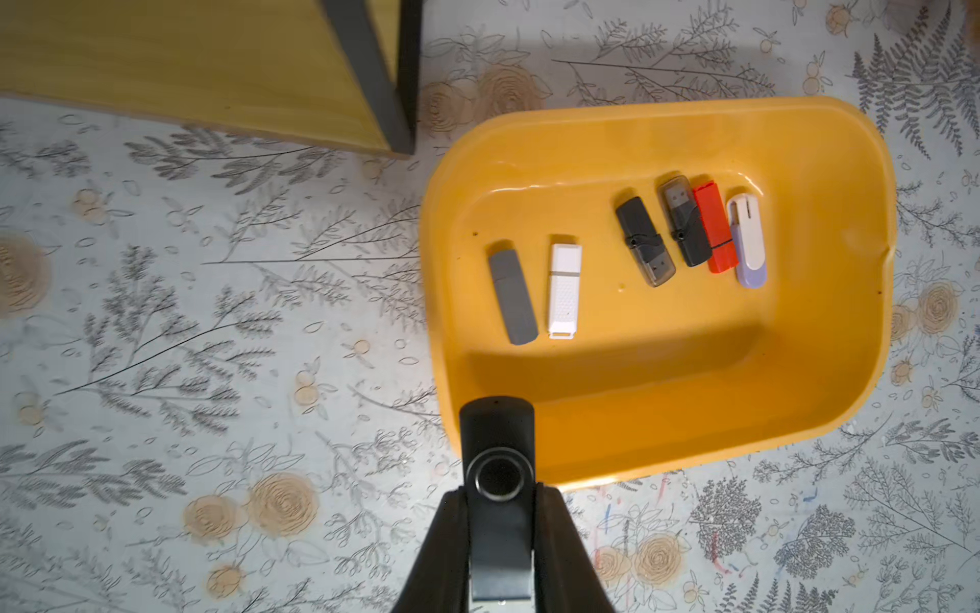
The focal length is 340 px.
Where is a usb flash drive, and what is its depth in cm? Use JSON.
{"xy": [566, 254], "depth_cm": 21.0}
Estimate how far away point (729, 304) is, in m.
0.236
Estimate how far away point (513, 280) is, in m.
0.208
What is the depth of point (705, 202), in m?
0.222
